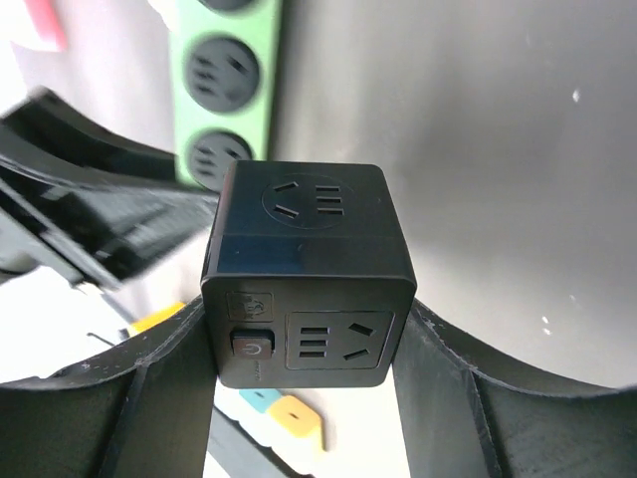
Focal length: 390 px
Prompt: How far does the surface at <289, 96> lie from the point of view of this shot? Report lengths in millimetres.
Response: 209 millimetres.

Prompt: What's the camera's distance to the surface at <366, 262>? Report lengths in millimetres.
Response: 106 millimetres.

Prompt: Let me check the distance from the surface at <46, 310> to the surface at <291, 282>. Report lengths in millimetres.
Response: 871 millimetres.

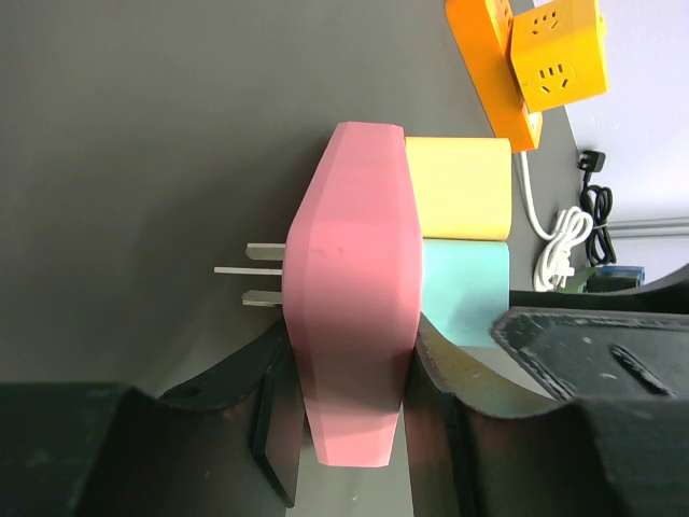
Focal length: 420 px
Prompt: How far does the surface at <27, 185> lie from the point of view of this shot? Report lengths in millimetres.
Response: 110 millimetres.

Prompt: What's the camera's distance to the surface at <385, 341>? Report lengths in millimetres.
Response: 102 millimetres.

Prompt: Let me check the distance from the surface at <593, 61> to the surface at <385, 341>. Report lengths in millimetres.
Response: 303 millimetres.

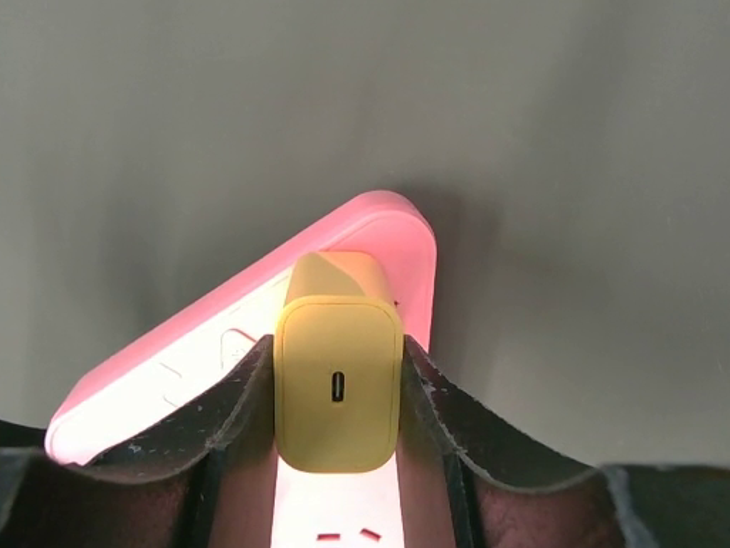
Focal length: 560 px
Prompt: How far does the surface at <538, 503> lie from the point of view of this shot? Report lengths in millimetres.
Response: 33 millimetres.

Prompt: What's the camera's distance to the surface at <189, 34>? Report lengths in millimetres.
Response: 220 millimetres.

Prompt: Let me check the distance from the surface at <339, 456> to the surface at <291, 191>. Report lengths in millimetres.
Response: 140 millimetres.

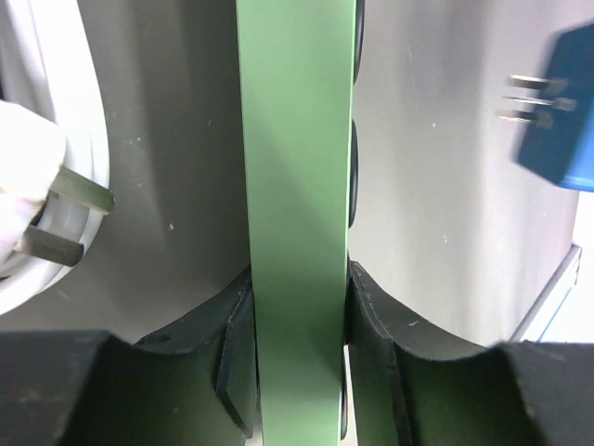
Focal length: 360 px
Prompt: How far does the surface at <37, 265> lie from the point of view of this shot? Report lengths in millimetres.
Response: 83 millimetres.

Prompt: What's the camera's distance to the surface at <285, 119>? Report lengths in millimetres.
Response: 91 millimetres.

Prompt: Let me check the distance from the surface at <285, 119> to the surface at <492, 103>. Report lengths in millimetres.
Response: 222 millimetres.

